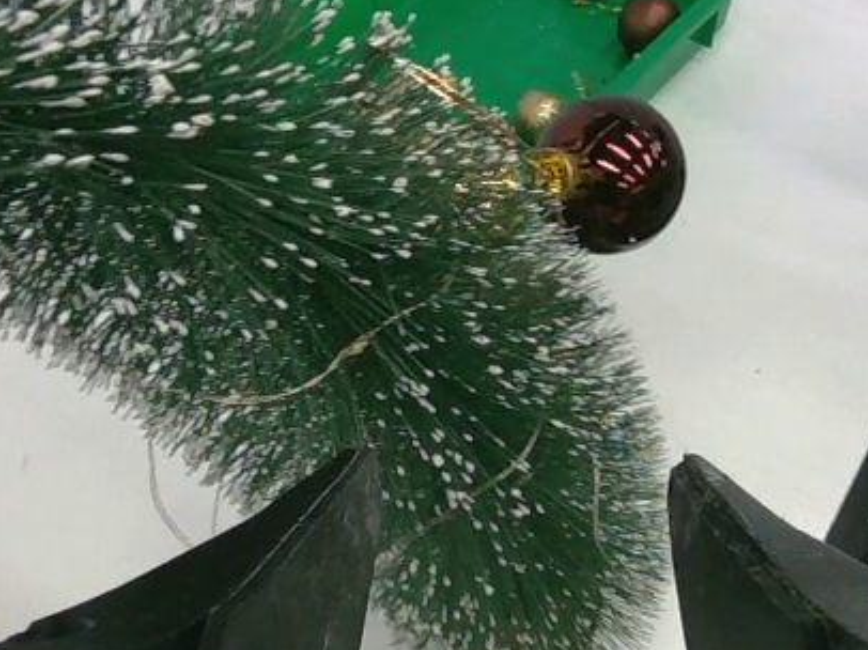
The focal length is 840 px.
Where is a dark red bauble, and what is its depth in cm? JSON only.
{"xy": [623, 148], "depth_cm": 18.5}
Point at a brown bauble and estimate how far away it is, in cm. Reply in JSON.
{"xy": [646, 13], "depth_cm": 60.5}
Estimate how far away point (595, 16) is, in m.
0.665
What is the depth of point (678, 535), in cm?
13.8
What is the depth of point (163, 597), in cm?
8.3
